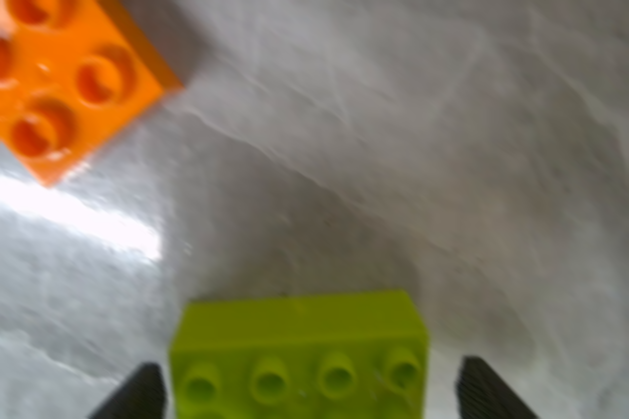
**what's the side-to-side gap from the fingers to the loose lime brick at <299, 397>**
left: 0.1 centimeters

